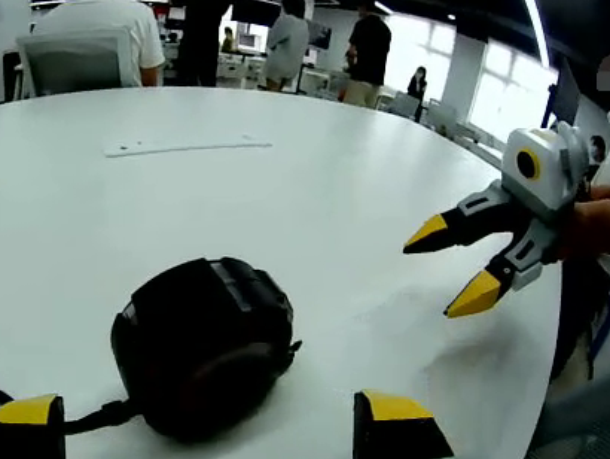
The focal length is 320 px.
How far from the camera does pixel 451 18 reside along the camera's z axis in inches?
167.42

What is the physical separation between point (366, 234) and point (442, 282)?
9.9cm

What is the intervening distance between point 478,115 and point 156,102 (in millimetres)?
5298

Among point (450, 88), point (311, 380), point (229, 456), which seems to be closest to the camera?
point (229, 456)

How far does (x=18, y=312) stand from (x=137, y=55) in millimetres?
1034

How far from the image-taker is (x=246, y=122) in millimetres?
605

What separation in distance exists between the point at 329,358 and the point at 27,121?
0.699 metres

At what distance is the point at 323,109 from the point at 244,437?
35.90 inches

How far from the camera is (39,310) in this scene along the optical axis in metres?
0.155

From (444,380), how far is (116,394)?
0.744 ft

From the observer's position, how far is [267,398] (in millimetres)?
166

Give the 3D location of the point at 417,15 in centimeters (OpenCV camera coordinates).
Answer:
(244.6, -402.9, 482.0)

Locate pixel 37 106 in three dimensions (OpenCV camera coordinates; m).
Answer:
(-0.628, -0.323, 0.524)

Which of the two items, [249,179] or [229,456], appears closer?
[229,456]

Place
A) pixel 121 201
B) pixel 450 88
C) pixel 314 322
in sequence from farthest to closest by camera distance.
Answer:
pixel 450 88 > pixel 121 201 > pixel 314 322

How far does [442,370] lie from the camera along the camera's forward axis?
215 mm

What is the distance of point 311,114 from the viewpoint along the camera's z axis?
815 mm

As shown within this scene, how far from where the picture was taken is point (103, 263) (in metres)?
0.211

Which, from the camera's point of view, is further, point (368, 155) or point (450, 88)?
point (450, 88)

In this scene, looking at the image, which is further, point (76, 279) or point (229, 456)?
point (76, 279)

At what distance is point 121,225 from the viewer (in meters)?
0.254

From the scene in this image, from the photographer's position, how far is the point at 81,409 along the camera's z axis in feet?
0.391

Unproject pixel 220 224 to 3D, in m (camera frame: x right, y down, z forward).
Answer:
(-0.080, -0.005, 0.293)
